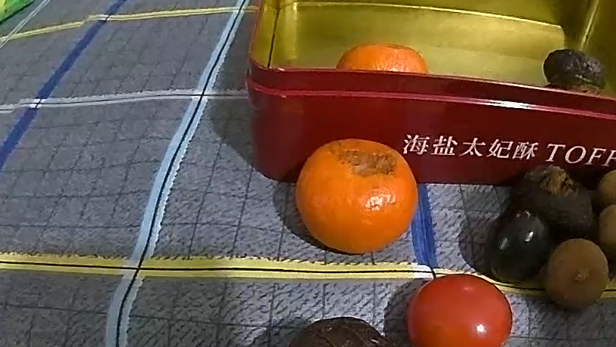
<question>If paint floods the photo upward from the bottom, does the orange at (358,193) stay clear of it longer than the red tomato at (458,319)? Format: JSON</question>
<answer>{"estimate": "yes"}</answer>
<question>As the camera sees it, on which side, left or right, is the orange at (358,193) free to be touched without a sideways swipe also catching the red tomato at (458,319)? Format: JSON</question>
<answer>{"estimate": "left"}</answer>
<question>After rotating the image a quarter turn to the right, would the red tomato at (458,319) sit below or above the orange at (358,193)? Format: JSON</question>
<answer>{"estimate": "below"}</answer>
